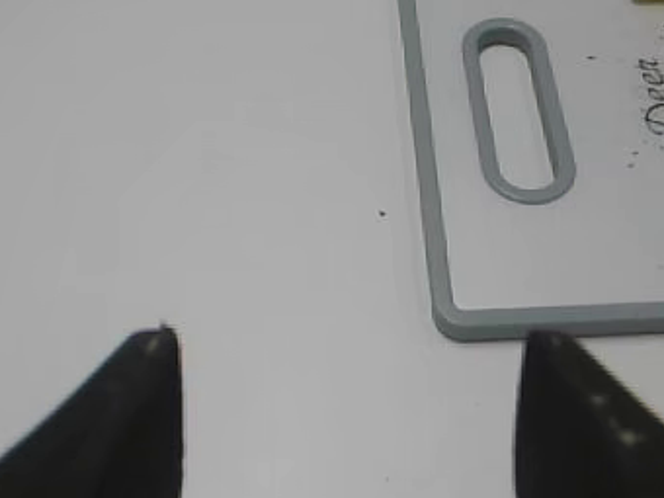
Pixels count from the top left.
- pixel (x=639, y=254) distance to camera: 0.39 meters
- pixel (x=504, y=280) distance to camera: 0.39 meters
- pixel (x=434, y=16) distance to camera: 0.47 meters
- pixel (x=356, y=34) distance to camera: 0.47 meters
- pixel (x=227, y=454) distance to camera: 0.36 meters
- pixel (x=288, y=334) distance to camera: 0.38 meters
